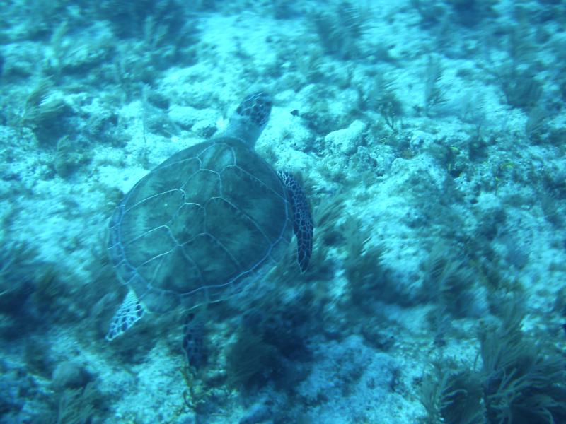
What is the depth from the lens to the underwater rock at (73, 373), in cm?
236.7
